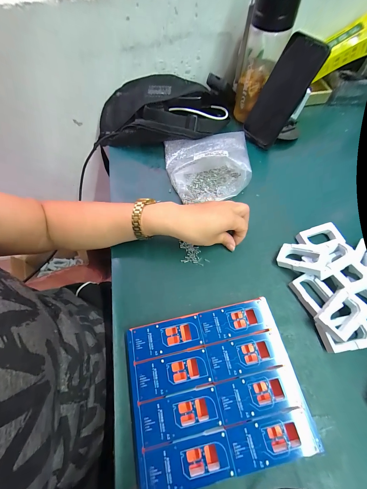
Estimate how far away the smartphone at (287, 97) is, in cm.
37.3
